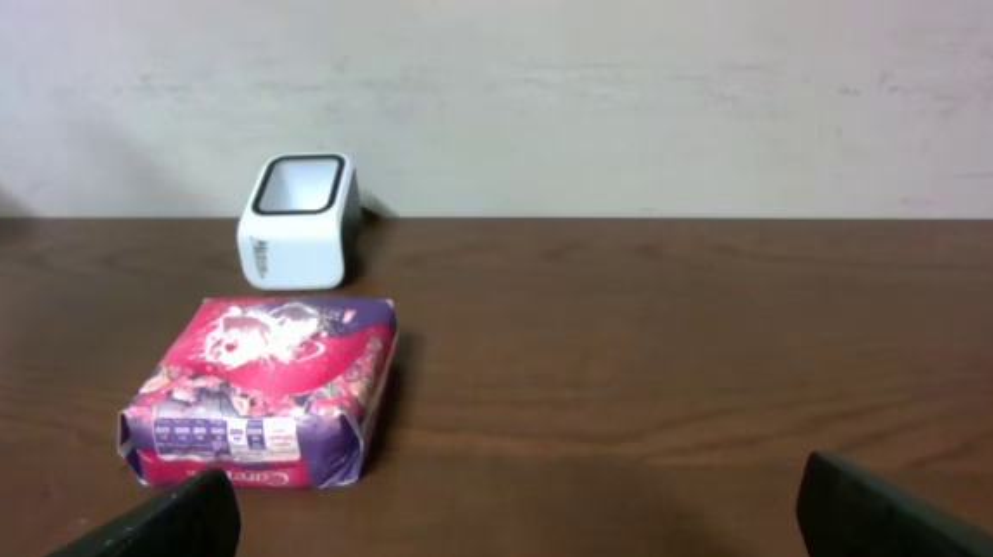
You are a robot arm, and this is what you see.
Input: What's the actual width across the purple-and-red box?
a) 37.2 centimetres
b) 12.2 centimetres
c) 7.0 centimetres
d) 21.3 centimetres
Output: b)
